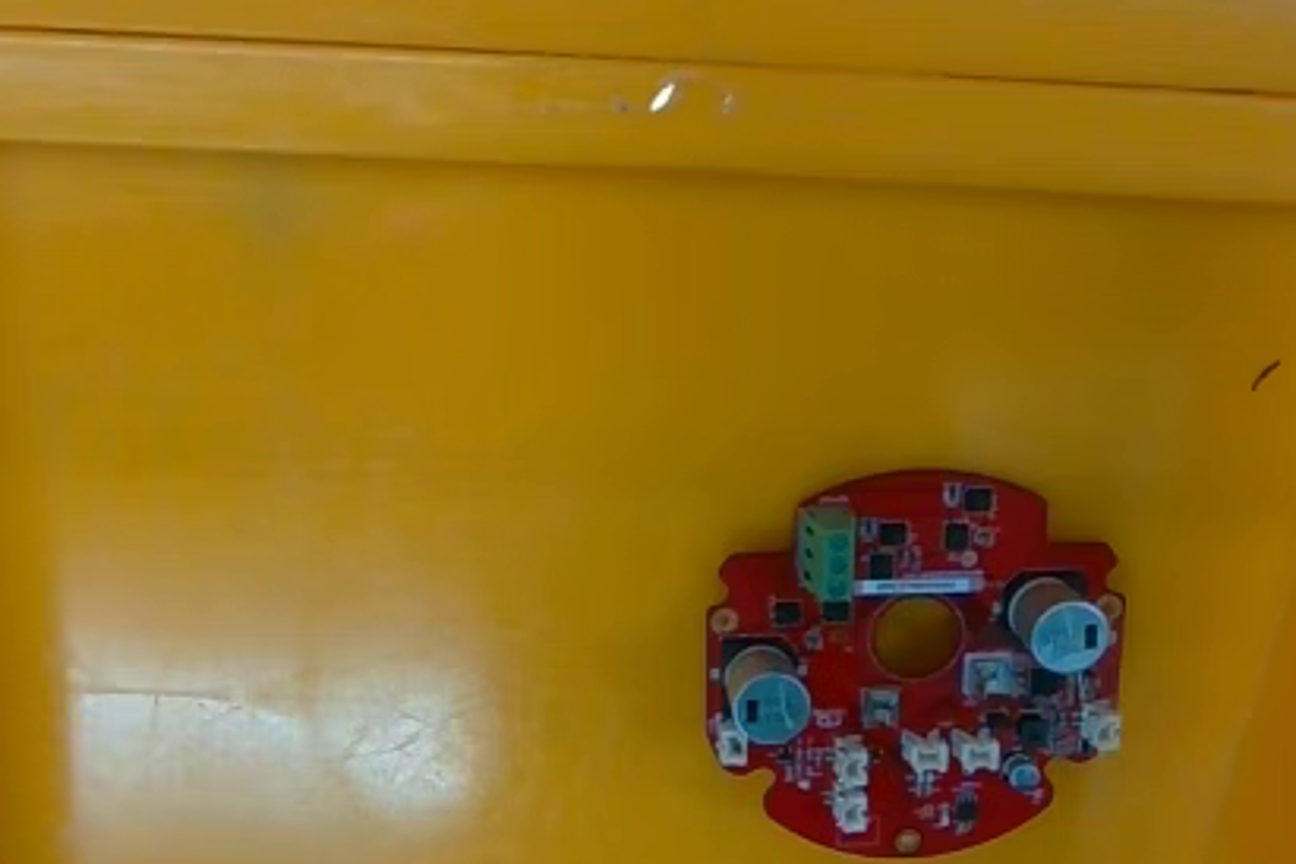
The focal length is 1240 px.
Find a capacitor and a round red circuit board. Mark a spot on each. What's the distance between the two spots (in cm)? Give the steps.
Capacitor: at (1051, 622), depth ≈ 25.2 cm
Round red circuit board: at (903, 663), depth ≈ 27.3 cm
Difference across the image ≈ 2.8 cm
Depth difference = 27.3 - 25.2 = 2.1 cm
Distance = √(difference across the image² + depth difference²) = √(2.8² + 2.1²) = 3.5 cm
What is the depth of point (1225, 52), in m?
0.169
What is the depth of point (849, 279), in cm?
24.6
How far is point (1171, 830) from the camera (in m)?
0.298
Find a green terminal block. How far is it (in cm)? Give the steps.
Location: (824, 547)
Opposite edges: (822, 602), (828, 505)
Span in pixels = √((828 - 822)² + (602 - 505)²) = 97 px
True span ≈ 2.0 cm
Distance from the camera = focal length × true span / span in pixels = 1240 × 2.0 / 97 = 25.6 cm
